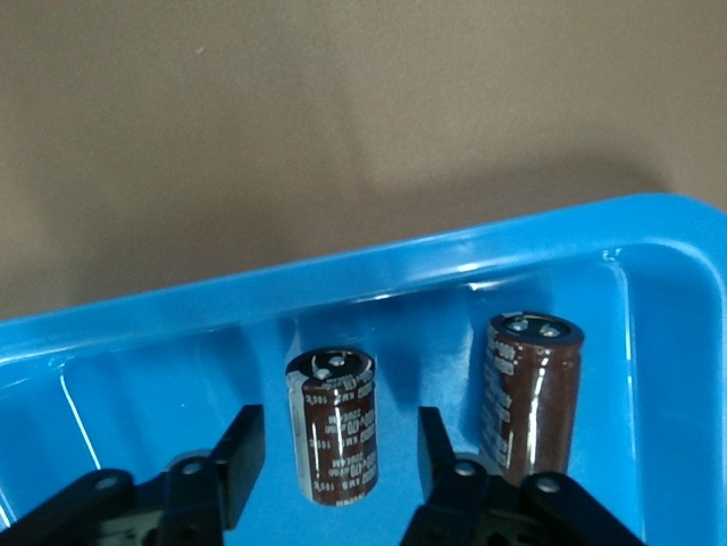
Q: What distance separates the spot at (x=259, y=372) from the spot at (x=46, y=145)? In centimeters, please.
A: Roughly 10.8cm
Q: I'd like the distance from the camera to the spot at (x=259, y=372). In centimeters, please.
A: Roughly 16.7cm
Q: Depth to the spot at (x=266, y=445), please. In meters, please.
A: Roughly 0.175m
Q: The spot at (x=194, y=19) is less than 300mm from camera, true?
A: Yes
